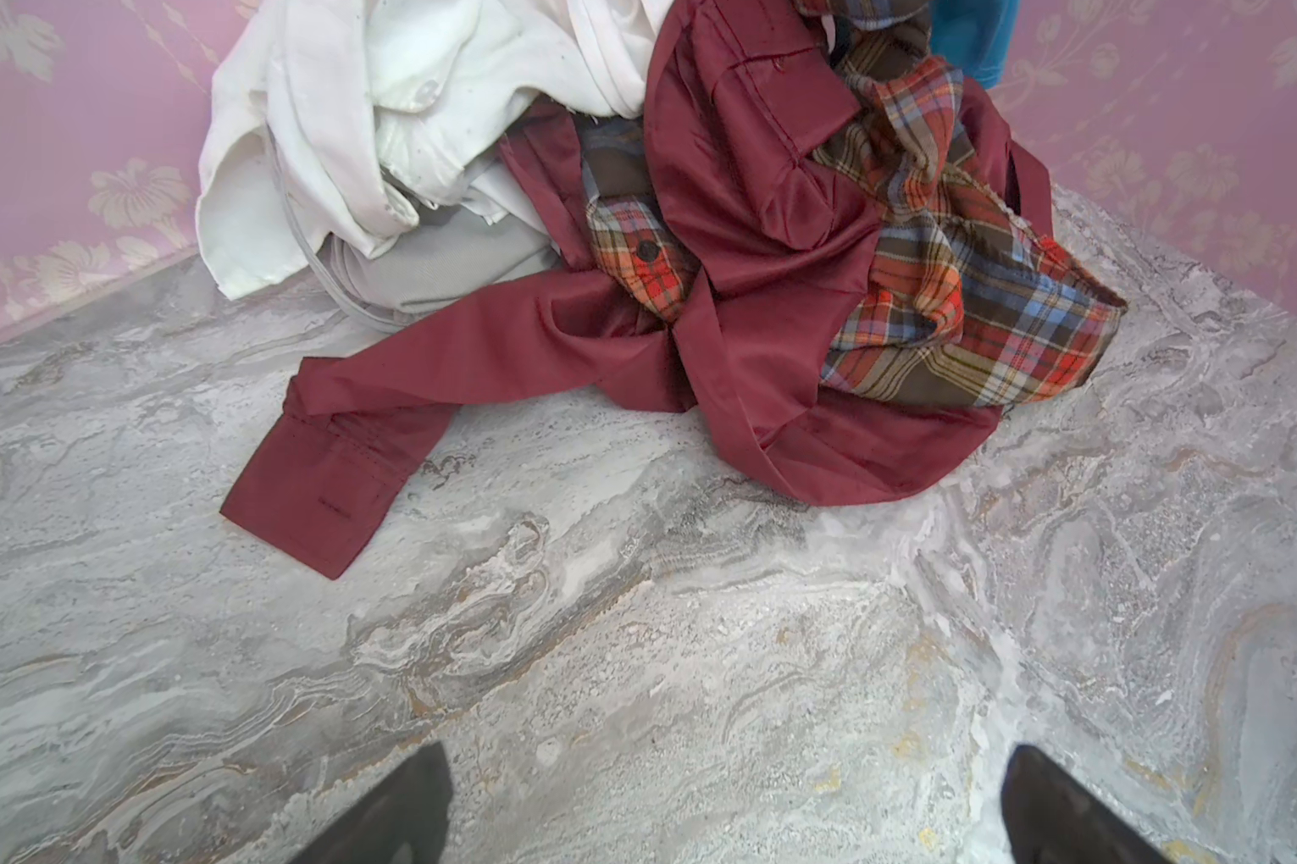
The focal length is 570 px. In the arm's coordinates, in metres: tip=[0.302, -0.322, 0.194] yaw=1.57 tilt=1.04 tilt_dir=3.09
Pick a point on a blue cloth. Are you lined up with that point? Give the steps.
Blue cloth: pixel (966, 25)
Spot straight below the gripper: (684, 821)
Offset right in the image ~ 0.143 m
Offset up in the image ~ 0.350 m
Image right, in the arm's axes = (cos(yaw), sin(yaw)) = (cos(1.57), sin(1.57)) = (0.001, 1.000)
Image up, in the arm's axes = (-sin(yaw), cos(yaw)) = (-1.000, 0.001)
Move = offset right * image right + offset up * image up = 0.143 * (0.001, 1.000) + 0.350 * (-1.000, 0.001) = (-0.350, 0.143) m
Goal = tip + move = (0.302, -0.322) + (-0.350, 0.143) = (-0.048, -0.179) m
Length of the move = sqrt((-0.350)**2 + 0.143**2) = 0.378 m
Lined up (within 0.02 m)? 0.378 >= 0.02, so no
